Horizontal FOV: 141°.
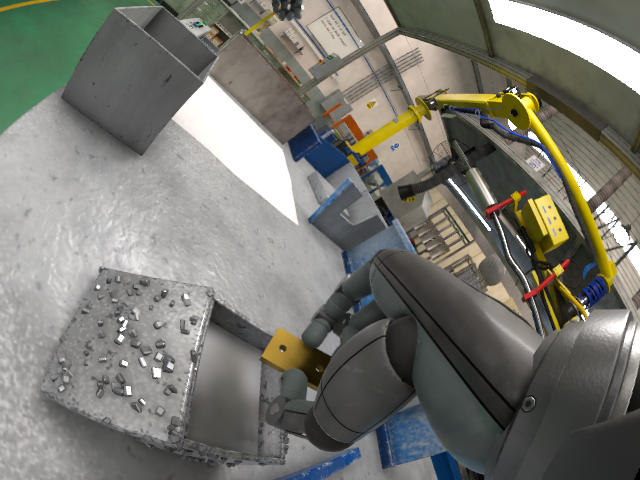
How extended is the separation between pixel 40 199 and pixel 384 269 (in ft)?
0.975

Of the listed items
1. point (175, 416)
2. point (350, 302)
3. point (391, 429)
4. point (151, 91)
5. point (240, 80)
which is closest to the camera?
point (175, 416)

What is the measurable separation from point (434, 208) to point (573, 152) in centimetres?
591.9

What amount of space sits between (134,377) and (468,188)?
441.7cm

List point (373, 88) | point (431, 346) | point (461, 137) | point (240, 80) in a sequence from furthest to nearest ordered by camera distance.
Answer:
1. point (373, 88)
2. point (461, 137)
3. point (240, 80)
4. point (431, 346)

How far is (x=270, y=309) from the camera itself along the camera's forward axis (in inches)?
15.32

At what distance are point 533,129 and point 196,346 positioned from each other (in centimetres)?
178.3

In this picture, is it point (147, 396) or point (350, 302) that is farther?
point (350, 302)

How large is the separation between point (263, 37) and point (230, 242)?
6029 mm

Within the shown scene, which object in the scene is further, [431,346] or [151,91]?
[151,91]

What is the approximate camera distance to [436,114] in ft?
22.509

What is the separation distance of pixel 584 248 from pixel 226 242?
2.913 m

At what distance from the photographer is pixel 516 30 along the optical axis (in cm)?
92.3

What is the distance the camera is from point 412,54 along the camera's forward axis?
205.15 inches

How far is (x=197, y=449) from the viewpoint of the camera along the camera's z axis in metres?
0.105

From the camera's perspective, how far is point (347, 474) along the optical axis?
0.285 metres

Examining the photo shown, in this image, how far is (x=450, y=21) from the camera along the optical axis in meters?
1.470

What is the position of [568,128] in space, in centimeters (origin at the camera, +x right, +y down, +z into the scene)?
(831.3, -373.0, 529.3)

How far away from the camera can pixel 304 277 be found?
55.1 centimetres

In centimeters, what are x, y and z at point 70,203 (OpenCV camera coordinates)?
(-24.8, -3.6, 17.3)

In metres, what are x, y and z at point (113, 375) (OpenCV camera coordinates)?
(-0.129, 0.084, 0.111)

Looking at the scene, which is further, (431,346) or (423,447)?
(423,447)

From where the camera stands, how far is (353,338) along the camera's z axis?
9.3 cm
